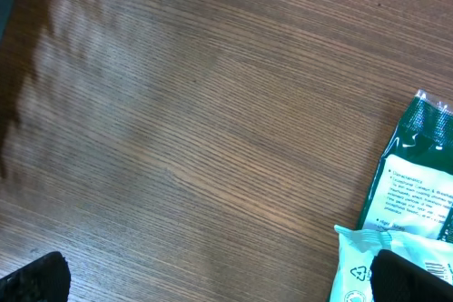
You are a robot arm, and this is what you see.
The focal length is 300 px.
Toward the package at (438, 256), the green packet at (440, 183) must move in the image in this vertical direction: down.
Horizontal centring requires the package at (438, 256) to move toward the left.
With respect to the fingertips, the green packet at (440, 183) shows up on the right side of the frame.
